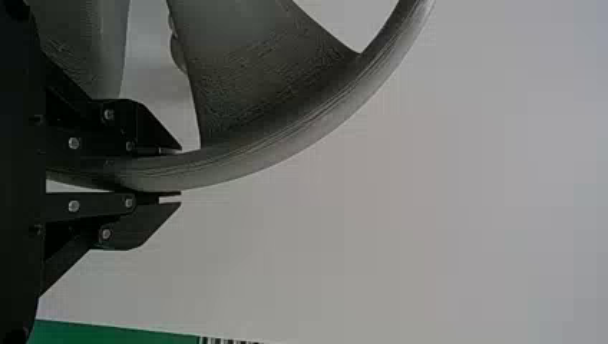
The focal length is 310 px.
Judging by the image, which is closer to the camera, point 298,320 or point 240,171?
point 240,171

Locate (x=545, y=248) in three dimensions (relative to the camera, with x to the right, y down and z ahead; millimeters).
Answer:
(269, 83, 343)

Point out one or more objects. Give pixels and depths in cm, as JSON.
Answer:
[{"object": "wheel", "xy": [251, 154], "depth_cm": 11.6}]

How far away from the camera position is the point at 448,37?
371 mm

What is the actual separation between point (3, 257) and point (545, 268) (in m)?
0.44

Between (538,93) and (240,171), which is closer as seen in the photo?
(240,171)

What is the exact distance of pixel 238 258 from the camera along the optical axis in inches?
13.22

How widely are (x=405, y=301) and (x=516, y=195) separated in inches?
6.92

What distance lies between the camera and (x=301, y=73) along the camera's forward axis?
0.14 m

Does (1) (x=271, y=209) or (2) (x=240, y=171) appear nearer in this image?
(2) (x=240, y=171)

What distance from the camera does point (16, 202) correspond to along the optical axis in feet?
0.24

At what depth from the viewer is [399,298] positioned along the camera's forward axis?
0.33m

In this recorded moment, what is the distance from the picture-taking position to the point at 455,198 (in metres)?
0.35

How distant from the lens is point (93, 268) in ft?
1.09

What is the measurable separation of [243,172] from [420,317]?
0.30 metres

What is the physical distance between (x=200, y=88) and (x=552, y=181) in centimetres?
39.7

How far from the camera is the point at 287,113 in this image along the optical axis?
0.12 m

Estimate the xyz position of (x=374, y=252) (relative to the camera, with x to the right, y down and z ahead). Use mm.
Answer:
(76, 86, 339)
